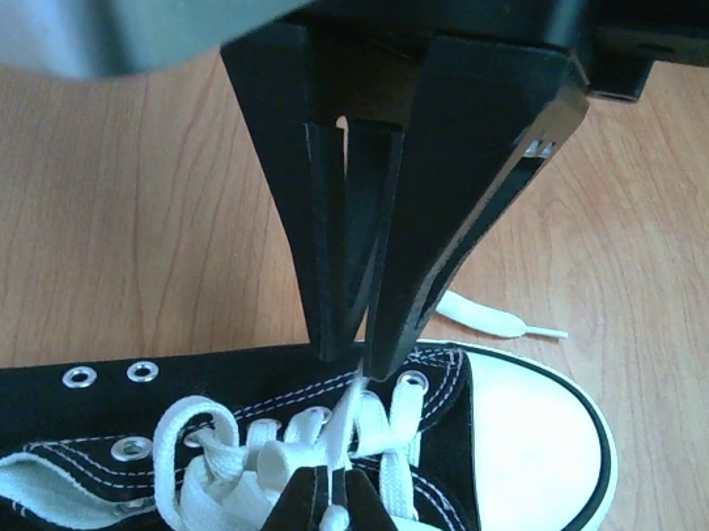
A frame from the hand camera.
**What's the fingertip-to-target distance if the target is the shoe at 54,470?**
7.2 centimeters

